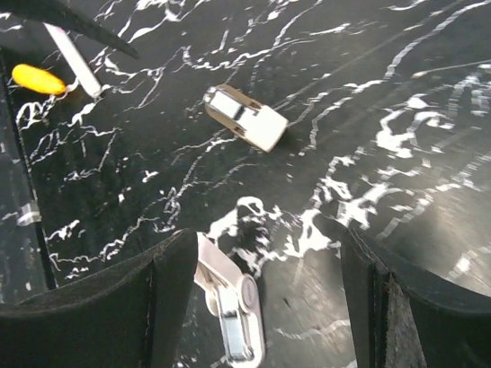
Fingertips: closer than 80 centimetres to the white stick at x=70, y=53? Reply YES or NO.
YES
